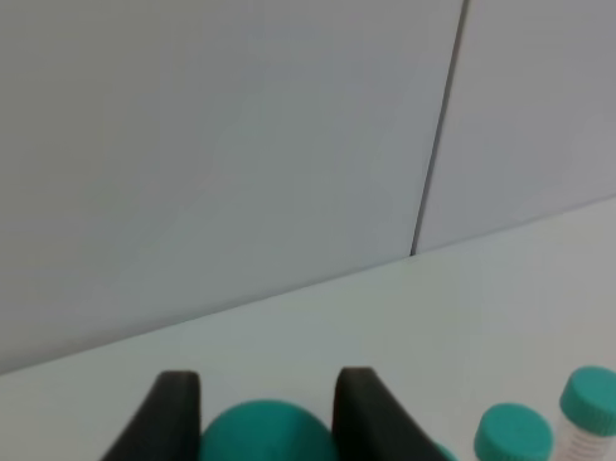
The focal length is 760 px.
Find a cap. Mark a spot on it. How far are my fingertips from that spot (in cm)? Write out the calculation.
Where the fingertips would meet: at (268, 425), depth ≈ 12.4 cm
Cap: at (600, 401), depth ≈ 25.2 cm
Ahead = object depth - fingertip depth = 25.2 - 12.4 = 12.8 cm
Right of the fingertips ≈ 11.1 cm
Down from the fingertips ≈ 2.3 cm
Straight-line distance = √(ahead² + right² + down²) = √(12.8² + 11.1² + 2.3²) = 17.1 cm
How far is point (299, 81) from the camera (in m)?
0.399
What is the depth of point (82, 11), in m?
0.324
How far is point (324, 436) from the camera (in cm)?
10.9
